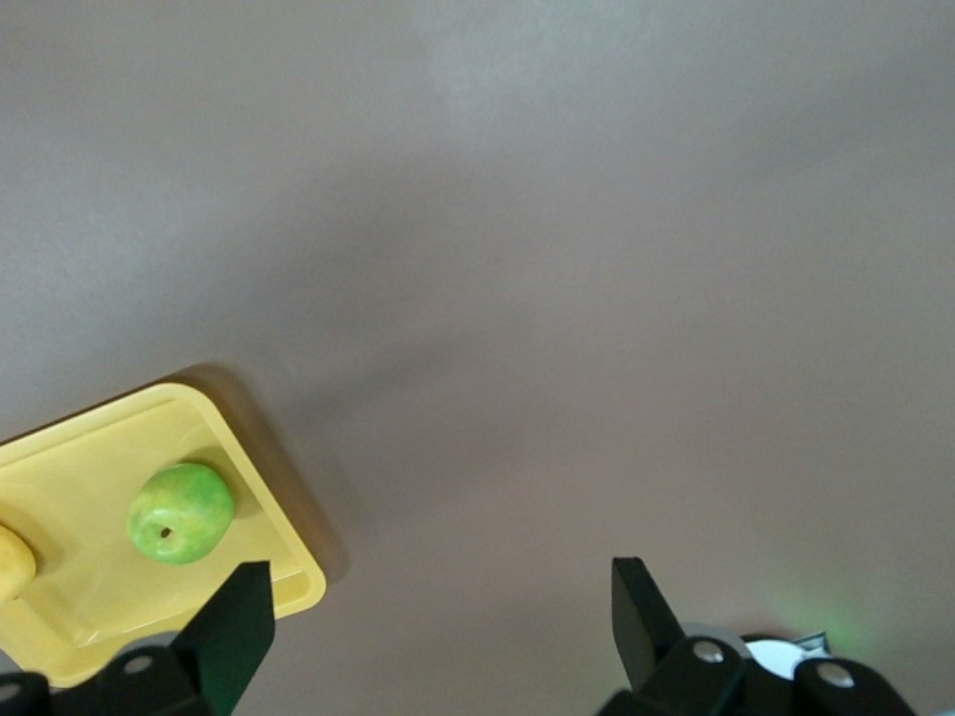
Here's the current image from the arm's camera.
Compared with the jaws, is the green apple @ (184, 510) on the left or the right?
The side of the gripper that the green apple @ (184, 510) is on is the left.
fingertips to the green apple @ (184, 510), forward component along the approach axis only? In inches, please.
Depth-wise, along the approach, the green apple @ (184, 510) lies in front of the fingers by 11.7 inches.
